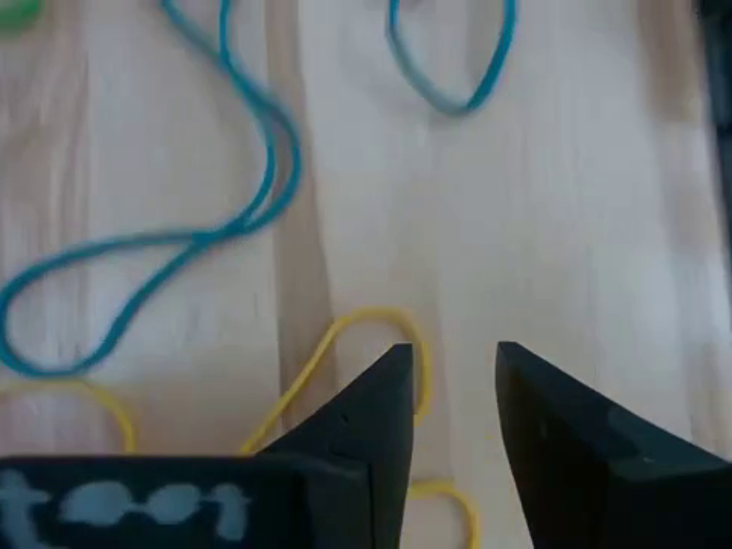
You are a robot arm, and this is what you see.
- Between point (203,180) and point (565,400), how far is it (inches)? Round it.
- 4 in
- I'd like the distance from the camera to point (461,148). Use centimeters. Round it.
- 14 cm
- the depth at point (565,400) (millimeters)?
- 74 mm
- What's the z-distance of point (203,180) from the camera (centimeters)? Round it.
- 13 cm
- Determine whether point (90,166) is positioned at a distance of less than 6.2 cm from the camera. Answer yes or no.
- no
